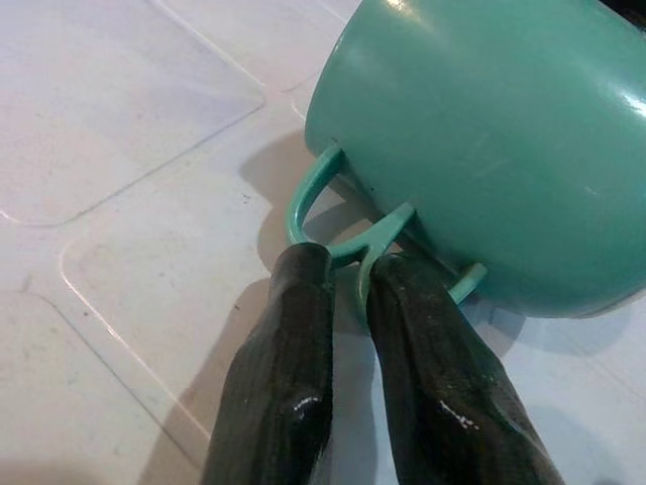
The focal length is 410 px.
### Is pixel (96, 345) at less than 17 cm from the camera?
Yes.

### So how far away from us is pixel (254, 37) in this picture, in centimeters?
20.1 cm.

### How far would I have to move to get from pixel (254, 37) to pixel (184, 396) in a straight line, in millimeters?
177 mm.

